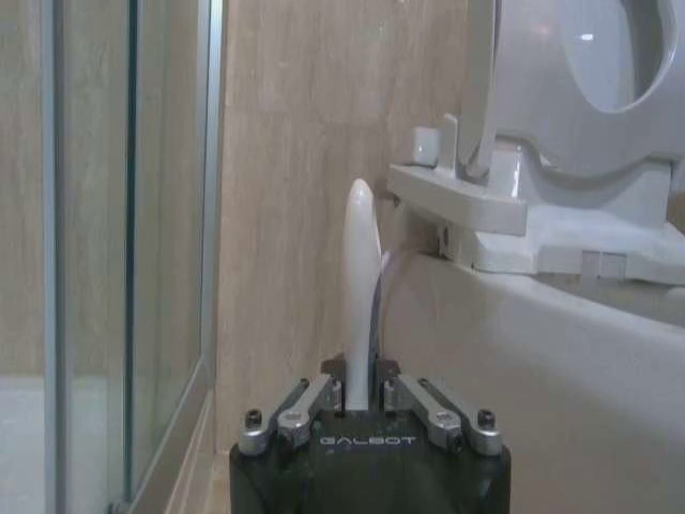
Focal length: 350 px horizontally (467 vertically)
depth reading for the toilet brush located at (x=360, y=282):
6.7 in.
pixel (x=596, y=457) depth value:
11.7 in.
pixel (x=541, y=479) depth (from camera):
13.2 in.
deeper of pixel (x=280, y=272) and pixel (x=597, y=169):
Pixel (x=280, y=272).
pixel (x=530, y=91) vs pixel (x=422, y=246) closest:
Pixel (x=530, y=91).
distance between the toilet brush located at (x=360, y=282) and pixel (x=280, y=272):
25.9 in.
range pixel (x=596, y=457) to pixel (x=530, y=91):
14.1 in.
